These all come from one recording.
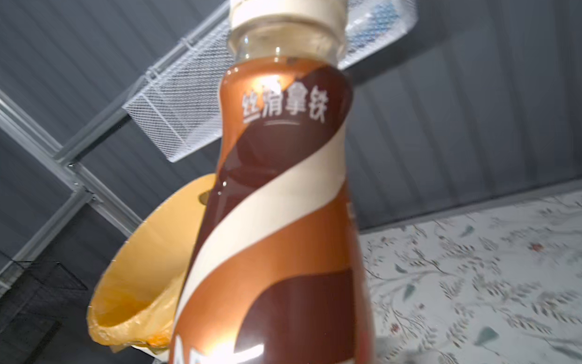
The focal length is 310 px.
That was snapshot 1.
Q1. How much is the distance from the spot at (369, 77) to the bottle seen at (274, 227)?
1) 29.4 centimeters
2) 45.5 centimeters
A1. 2

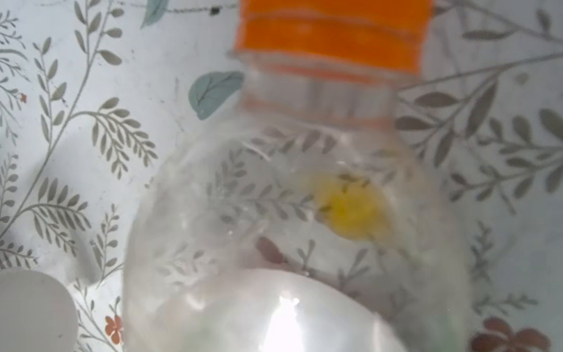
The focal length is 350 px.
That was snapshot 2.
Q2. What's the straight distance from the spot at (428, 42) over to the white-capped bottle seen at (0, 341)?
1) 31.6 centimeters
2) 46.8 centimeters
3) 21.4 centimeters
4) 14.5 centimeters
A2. 4

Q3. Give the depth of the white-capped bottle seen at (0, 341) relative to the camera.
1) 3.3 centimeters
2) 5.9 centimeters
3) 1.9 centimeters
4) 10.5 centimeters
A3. 4

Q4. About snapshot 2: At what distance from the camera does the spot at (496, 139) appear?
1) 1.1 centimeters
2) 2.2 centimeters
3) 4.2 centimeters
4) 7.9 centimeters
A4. 4

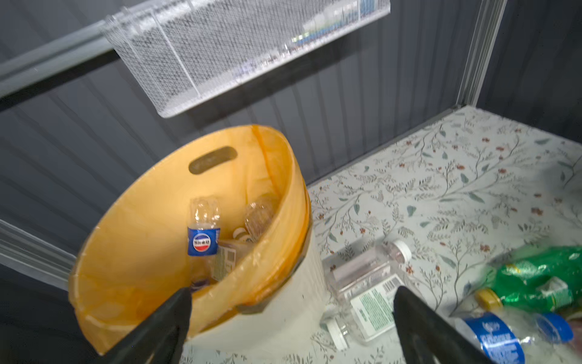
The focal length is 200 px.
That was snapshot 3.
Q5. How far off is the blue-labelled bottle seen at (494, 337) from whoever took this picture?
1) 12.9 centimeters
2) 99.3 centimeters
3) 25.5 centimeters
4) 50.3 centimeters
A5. 3

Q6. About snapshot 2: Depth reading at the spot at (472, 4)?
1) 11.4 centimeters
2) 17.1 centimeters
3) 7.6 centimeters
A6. 3

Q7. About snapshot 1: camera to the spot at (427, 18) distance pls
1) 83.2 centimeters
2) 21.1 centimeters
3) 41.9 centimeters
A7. 3

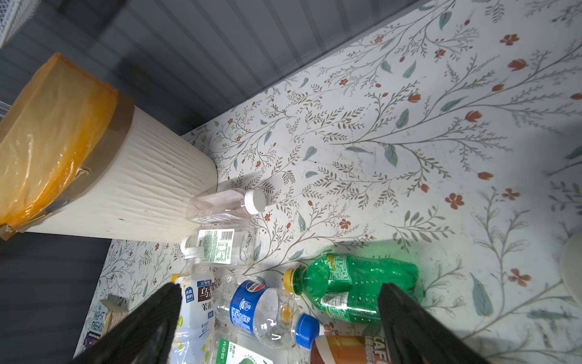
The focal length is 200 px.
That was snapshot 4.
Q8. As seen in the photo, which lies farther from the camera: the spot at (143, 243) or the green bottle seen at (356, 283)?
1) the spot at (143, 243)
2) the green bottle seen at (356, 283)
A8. 1

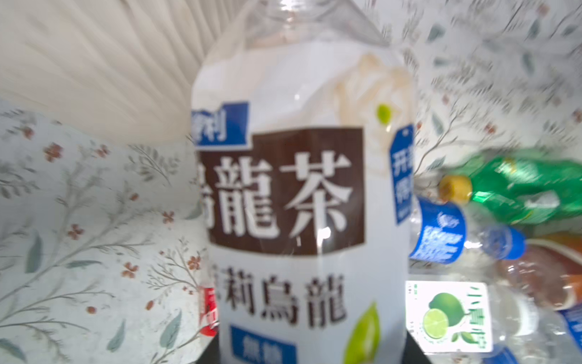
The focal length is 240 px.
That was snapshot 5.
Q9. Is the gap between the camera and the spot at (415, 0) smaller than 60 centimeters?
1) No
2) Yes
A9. 2

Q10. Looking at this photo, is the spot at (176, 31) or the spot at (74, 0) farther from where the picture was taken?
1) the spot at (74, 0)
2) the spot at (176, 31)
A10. 2

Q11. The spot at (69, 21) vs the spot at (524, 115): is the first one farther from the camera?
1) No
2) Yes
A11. 1

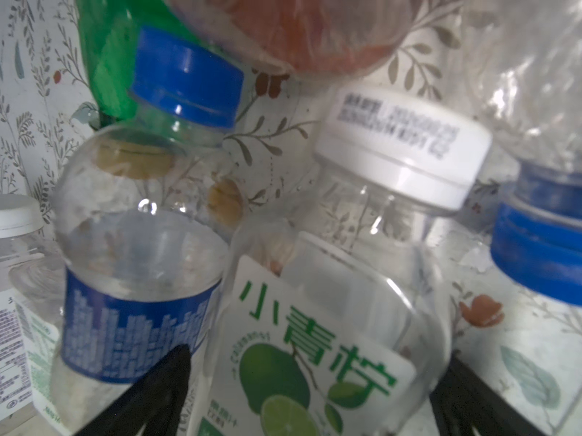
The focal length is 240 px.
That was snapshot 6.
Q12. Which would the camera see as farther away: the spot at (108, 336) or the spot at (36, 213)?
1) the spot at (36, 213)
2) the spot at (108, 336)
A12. 1

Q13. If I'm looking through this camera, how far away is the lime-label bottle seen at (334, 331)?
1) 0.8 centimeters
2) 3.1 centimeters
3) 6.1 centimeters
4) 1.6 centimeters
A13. 3

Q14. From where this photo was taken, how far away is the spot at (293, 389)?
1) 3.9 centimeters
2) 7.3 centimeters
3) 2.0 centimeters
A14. 2

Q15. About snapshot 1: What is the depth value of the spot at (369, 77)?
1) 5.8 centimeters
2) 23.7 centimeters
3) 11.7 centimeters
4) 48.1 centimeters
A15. 4

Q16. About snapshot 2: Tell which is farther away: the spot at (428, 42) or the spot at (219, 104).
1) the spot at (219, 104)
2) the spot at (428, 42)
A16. 1

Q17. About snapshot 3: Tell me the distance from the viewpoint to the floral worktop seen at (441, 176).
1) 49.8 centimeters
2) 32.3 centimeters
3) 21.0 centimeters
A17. 1

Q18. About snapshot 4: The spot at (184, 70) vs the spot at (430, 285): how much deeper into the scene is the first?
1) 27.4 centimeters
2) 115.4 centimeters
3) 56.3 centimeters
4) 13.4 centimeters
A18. 1

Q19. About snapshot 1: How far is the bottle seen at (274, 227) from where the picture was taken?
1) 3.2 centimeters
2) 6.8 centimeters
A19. 2

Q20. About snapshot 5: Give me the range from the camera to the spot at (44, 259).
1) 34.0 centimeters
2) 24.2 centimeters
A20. 2

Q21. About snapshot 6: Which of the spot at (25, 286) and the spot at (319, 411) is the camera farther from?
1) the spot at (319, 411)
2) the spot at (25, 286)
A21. 2

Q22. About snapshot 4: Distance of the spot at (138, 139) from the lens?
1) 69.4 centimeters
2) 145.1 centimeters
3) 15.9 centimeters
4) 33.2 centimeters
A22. 4

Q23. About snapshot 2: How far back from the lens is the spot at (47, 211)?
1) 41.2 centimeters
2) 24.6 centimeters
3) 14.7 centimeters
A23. 3

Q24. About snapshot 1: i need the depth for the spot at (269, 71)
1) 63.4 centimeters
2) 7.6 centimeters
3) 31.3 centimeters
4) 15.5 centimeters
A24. 2

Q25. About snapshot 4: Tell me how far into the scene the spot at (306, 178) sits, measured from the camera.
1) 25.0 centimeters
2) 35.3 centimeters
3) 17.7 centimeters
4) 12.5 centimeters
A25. 2

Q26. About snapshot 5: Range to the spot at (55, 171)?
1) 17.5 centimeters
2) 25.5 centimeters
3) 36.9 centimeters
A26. 2

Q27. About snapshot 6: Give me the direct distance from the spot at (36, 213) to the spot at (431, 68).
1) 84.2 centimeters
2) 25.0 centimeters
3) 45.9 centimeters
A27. 2

